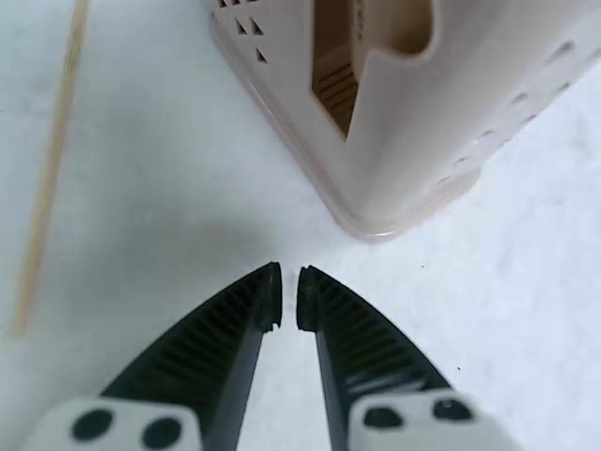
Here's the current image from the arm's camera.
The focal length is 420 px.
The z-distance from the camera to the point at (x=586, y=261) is 176 mm.
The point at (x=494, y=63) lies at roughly 68 mm from the camera.
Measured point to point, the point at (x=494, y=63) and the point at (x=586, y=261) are 144 mm apart.
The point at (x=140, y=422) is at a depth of 72 mm.
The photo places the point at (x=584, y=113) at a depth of 196 mm.
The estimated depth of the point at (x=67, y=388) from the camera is 160 mm.
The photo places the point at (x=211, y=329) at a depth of 104 mm.
